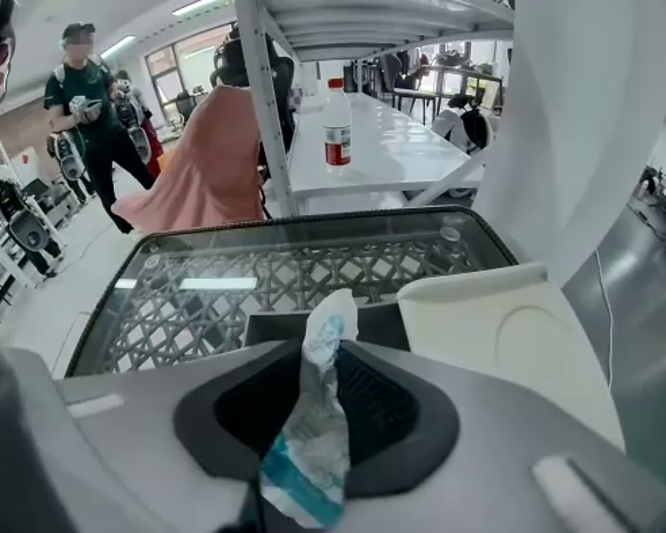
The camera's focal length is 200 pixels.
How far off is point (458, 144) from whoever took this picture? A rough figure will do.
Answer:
about 37 in
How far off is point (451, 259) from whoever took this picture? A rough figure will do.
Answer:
about 12 in
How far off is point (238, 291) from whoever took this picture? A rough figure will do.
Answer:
about 12 in
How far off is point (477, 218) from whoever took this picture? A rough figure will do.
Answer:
about 14 in
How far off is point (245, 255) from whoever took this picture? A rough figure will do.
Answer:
about 13 in
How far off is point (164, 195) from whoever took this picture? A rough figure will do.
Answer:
about 25 in
